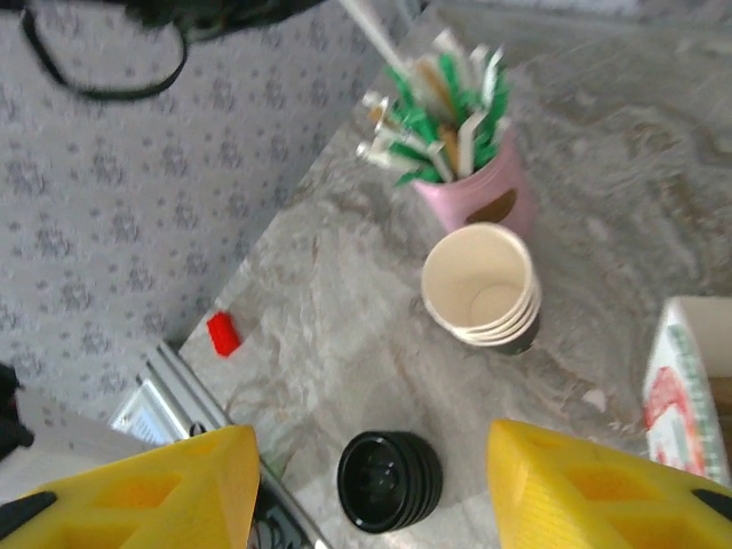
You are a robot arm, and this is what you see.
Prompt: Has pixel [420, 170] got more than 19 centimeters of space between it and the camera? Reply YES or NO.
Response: YES.

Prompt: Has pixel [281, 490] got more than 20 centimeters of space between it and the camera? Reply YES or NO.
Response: YES.

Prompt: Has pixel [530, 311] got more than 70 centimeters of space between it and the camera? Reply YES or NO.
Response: NO.

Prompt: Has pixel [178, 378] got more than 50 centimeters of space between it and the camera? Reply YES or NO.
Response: YES.

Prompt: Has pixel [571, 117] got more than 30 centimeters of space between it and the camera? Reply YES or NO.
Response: YES.

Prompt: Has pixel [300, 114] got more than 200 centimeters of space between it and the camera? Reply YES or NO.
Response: NO.

